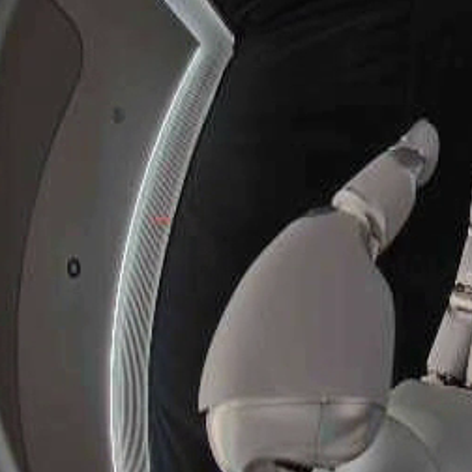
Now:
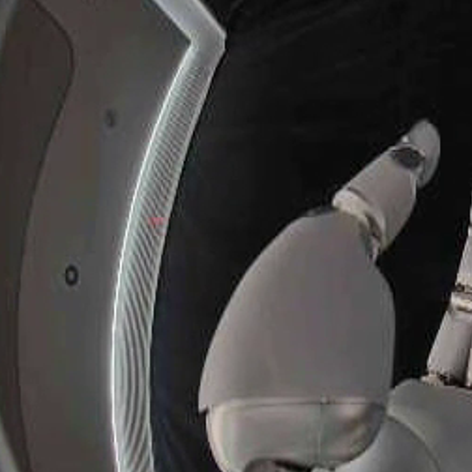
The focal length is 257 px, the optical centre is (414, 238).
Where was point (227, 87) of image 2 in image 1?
[234, 90]
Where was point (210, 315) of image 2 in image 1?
[212, 315]
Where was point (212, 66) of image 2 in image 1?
[220, 69]
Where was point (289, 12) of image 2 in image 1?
[297, 18]
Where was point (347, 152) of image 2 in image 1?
[352, 161]
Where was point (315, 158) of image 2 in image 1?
[320, 165]
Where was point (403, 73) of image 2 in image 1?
[408, 86]
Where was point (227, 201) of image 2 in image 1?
[232, 203]
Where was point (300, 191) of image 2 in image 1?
[305, 197]
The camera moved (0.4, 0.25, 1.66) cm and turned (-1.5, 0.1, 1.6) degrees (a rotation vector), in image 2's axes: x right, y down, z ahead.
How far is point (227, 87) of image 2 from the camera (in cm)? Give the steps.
Same point in image 1: (234, 90)
Lens distortion: too large to triangulate
Depth ≈ 109.8 cm
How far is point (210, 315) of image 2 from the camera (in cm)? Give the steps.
Same point in image 1: (212, 315)
Lens distortion: too large to triangulate
Depth ≈ 83.3 cm
